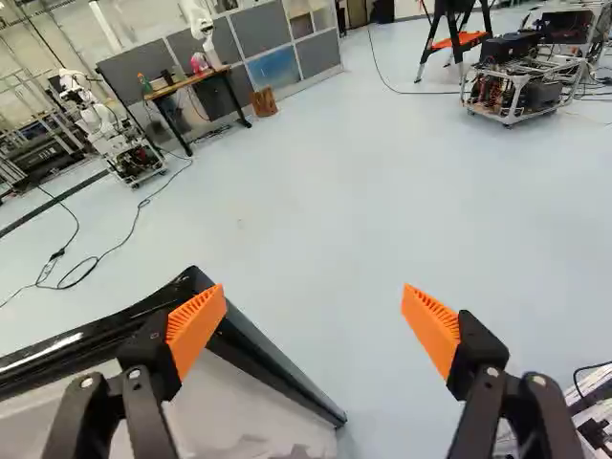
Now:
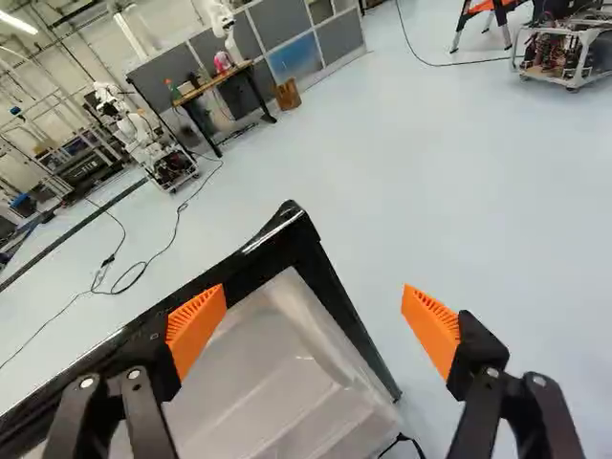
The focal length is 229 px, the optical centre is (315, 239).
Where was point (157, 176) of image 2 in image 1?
[119, 169]
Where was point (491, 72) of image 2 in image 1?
[447, 103]
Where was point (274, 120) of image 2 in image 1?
[249, 125]
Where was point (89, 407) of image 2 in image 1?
on the gripper
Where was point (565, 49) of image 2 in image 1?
[502, 90]
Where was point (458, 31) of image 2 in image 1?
[422, 63]
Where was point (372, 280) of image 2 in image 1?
[320, 283]
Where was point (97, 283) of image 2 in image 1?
[43, 277]
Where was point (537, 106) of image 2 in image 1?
[478, 138]
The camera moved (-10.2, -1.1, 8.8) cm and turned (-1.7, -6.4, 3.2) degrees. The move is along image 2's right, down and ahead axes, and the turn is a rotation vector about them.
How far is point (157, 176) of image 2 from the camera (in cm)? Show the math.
In image 1: (119, 169)
Lens distortion: small
Corrected for the turn = (119, 169) rotated by (1.7, 6.4, -3.2) degrees = (155, 177)
Parallax in x = 155 - 157 = -2 px, too small to triangulate
Estimated depth: about 268.8 cm
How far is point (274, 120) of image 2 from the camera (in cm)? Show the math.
In image 1: (249, 125)
Lens distortion: small
Corrected for the turn = (249, 125) rotated by (1.7, 6.4, -3.2) degrees = (269, 123)
Parallax in x = 269 - 274 = -5 px, too small to triangulate
Estimated depth: about 320.8 cm
